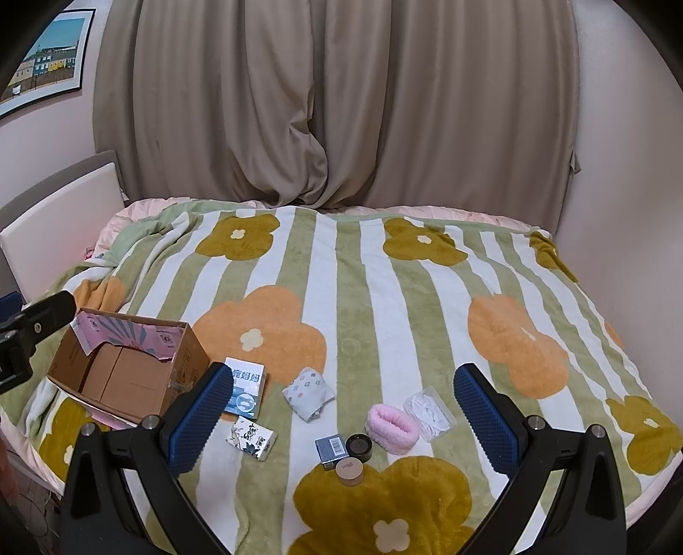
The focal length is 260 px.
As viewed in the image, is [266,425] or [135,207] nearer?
[266,425]

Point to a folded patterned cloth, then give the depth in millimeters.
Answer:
(308,392), 352 millimeters

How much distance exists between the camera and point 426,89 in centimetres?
73.0

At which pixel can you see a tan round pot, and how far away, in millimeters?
[349,471], 267 millimeters

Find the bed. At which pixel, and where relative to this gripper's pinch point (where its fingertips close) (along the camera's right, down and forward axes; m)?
(384,299), offset (0.087, -0.018, 0.402)

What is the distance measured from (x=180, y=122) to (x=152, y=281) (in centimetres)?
72.9

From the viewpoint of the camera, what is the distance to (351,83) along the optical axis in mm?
671

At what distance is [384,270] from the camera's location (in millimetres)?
611

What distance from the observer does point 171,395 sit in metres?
0.269

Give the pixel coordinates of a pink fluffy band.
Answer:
[391,427]

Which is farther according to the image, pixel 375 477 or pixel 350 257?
pixel 350 257

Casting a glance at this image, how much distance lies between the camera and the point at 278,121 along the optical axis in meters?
0.765

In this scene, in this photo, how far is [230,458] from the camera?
283 millimetres

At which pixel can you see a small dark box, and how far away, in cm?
[331, 448], 29.5 cm

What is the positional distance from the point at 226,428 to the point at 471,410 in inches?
14.06

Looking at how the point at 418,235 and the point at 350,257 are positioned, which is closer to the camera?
the point at 350,257

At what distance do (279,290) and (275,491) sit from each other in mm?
403

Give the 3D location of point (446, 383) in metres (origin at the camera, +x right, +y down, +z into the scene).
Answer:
(0.177, 0.158, 0.399)

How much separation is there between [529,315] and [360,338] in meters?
0.424

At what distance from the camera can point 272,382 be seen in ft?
1.295

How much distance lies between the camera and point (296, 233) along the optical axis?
757 mm

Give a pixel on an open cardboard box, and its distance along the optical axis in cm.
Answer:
(128, 376), 35.0 cm

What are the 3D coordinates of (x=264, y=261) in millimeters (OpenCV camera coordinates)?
(-196, -73, 643)
